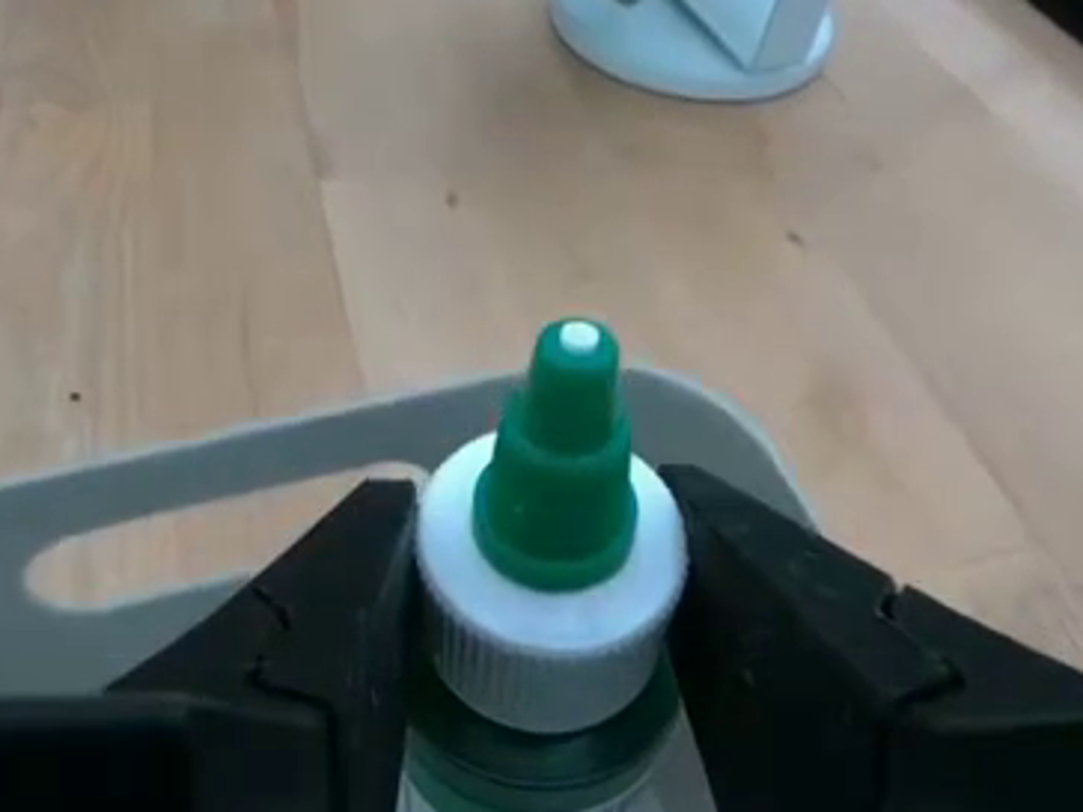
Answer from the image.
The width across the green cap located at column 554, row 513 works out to eleven millimetres.
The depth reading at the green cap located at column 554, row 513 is eighty-three millimetres.
